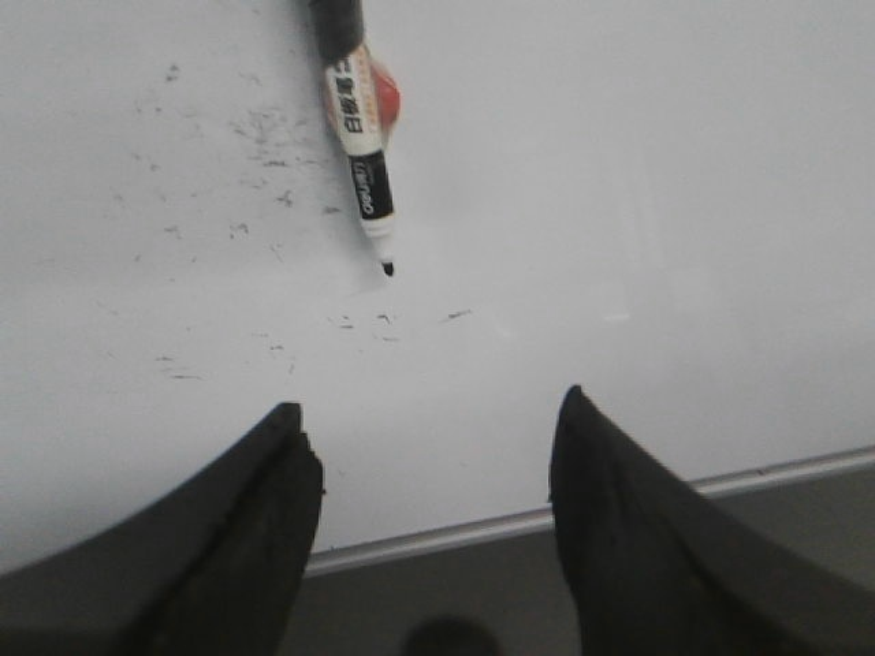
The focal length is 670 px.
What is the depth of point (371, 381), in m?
0.344
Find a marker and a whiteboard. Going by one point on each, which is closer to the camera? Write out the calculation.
Marker: pixel (338, 23), depth ~ 23.1 cm
Whiteboard: pixel (633, 185), depth ~ 30.5 cm
Depths: 23.1 < 30.5
Closer to the camera: marker
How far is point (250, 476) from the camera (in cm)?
8.4
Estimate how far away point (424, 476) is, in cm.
38.1
